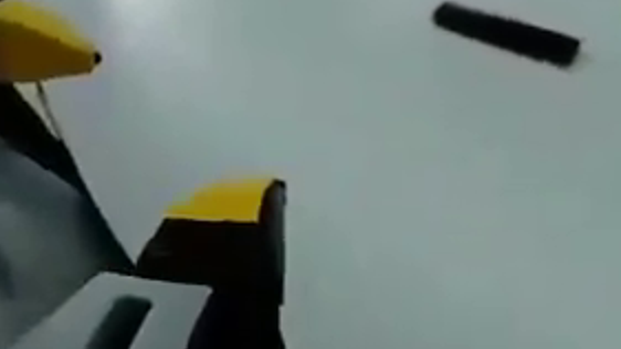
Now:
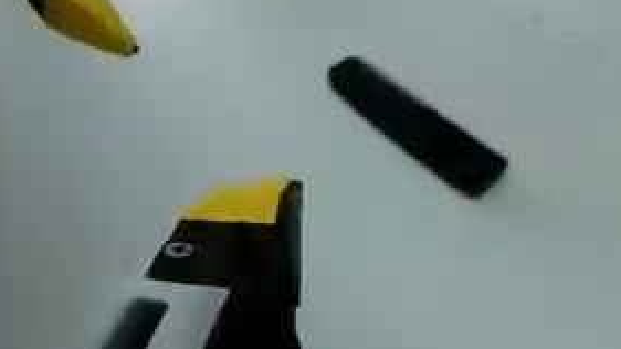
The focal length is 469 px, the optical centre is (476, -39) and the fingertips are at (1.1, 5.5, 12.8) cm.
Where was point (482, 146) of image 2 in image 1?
[559, 35]
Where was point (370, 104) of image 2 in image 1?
[469, 26]
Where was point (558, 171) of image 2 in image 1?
[618, 43]
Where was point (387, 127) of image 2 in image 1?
[487, 35]
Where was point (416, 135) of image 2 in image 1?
[510, 36]
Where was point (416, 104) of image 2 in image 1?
[501, 20]
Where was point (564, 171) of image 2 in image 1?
out of view
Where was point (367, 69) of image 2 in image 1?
[459, 7]
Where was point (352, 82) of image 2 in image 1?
[452, 17]
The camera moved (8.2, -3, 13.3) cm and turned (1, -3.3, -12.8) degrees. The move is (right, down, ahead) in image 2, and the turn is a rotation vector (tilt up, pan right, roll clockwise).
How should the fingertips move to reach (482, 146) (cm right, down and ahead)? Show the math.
In image 1: (559, 35)
Lens distortion: small
Without the rotation = (559, 35) rotated by (-1, 3.3, 12.8) degrees = (568, 64)
Parallax in x = 568 - 482 = 86 px
Pixels from centre = 568 - 476 = 92 px
Depth = (focal length × move right - pixels from centre × move ahead) / parallax = (469 × 8.2 - 92 × 13.3) / 86 = (3845.8 - 1223.6) / 86 = 2622.2 / 86 = 30.5 cm
Right of the camera ≈ 0.4 cm
Down from the camera ≈ 12.8 cm
From the fingertips = (right, down, depth) - fingertips = (0.4, 12.8, 30.5) - (1.1, 5.5, 12.8) = (-0.7, 7.3, 17.7) cm
If I closed now, would that point be between the fingertips? no
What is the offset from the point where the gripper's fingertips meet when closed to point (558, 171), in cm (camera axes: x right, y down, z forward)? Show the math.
In image 1: (618, 43)
Lens distortion: too large to triangulate
Depth ≈ 31.1 cm
Right of the camera ≈ 5.9 cm
Down from the camera ≈ 15.2 cm
From the fingertips = (right, down, depth) - fingertips = (5.9, 15.2, 31.1) - (1.1, 5.5, 12.8) = (4.8, 9.7, 18.3) cm
If I closed now, would that point be between the fingertips? no
